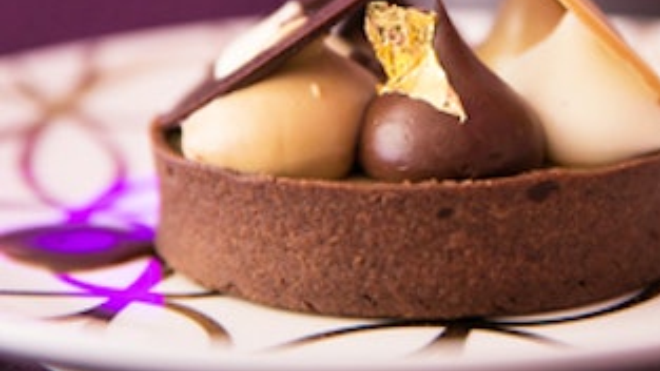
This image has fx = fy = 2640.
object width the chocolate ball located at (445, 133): 2.7 centimeters
